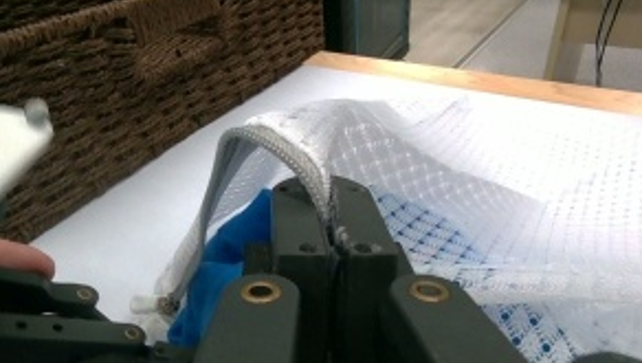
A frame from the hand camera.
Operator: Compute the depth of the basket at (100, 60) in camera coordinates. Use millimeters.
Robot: Close to 293 mm.
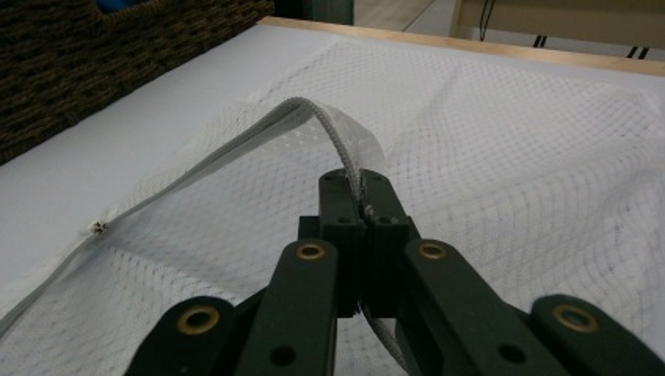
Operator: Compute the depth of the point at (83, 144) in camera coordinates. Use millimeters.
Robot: Close to 251 mm.
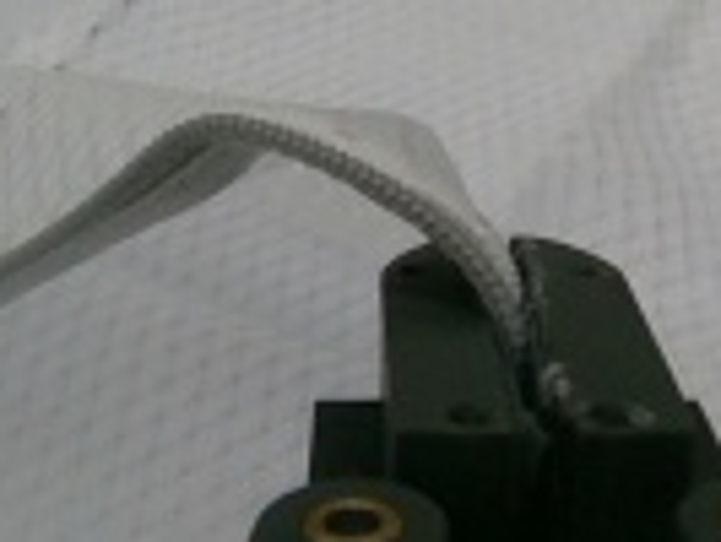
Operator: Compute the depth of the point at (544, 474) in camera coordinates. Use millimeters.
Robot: Close to 84 mm.
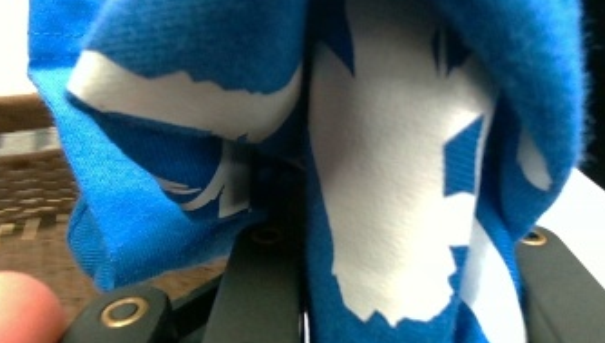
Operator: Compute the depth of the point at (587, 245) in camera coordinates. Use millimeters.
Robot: Close to 411 mm.
